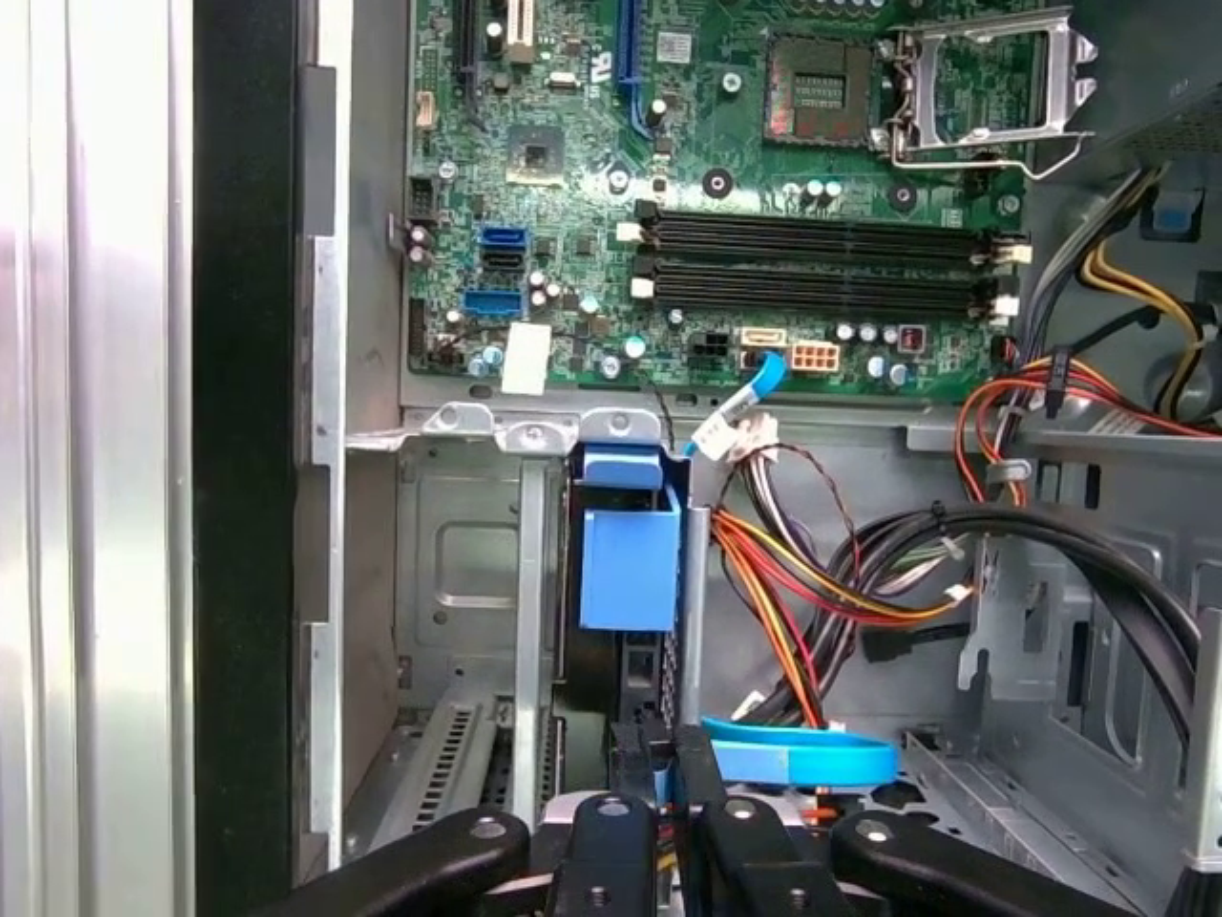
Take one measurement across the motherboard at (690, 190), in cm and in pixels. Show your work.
True size ≈ 24.1 cm
Edge pixels: (407, 182), (1021, 201)
Size in the image = √((1021 - 407)² + (201 - 182)²) = 614 px
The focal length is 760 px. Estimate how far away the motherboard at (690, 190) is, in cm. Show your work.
Distance = focal length · true size / size in the image = 760 · 24.1 / 614 = 29.8 cm
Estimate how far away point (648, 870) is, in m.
0.094
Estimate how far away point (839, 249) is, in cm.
29.3
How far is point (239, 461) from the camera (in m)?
0.142
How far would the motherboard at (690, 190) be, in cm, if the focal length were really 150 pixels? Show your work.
Distance = focal length · true size / size in the image = 150 · 24.1 / 614 = 5.9 cm
